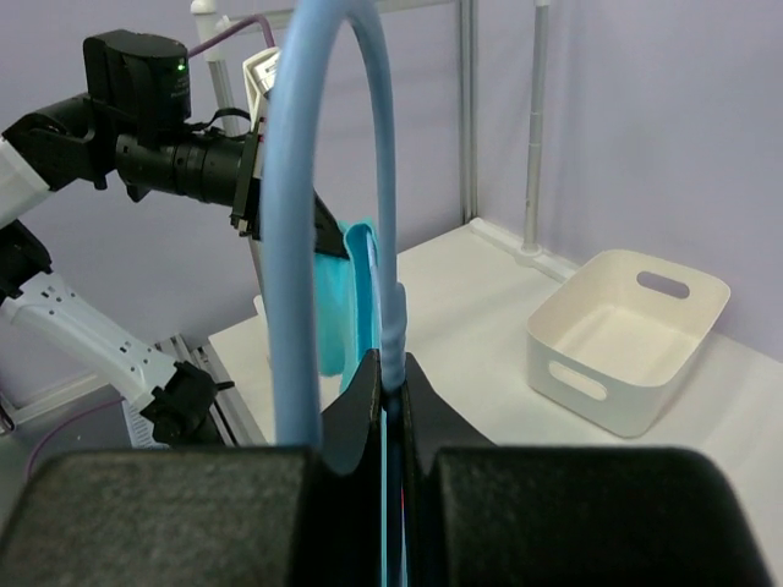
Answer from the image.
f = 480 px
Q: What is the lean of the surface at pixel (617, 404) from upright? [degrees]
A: approx. 6°
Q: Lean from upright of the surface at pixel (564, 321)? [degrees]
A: approx. 6°
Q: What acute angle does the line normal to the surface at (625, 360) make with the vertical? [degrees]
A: approx. 0°
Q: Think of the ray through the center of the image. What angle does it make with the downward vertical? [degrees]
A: approx. 55°
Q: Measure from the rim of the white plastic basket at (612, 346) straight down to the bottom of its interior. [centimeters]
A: approx. 11.0 cm
